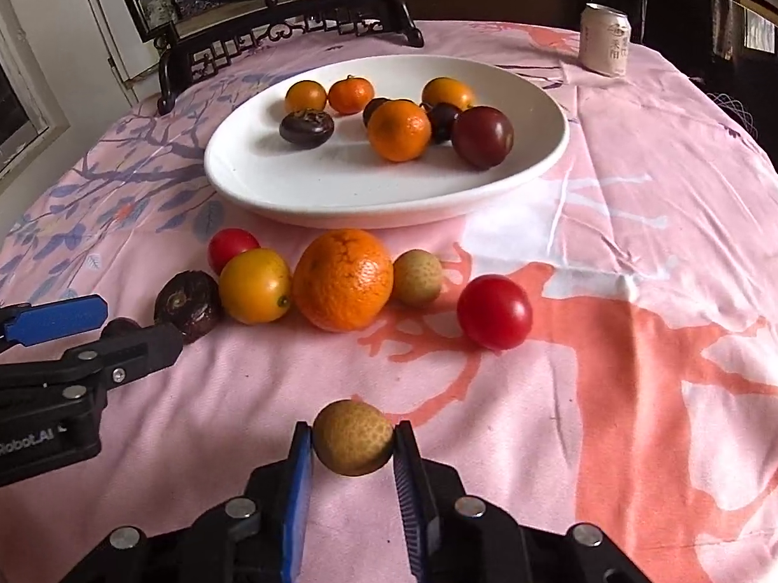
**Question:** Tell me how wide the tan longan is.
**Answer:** about 24mm

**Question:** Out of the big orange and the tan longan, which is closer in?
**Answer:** the tan longan

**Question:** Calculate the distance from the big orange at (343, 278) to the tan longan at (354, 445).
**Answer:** about 70mm

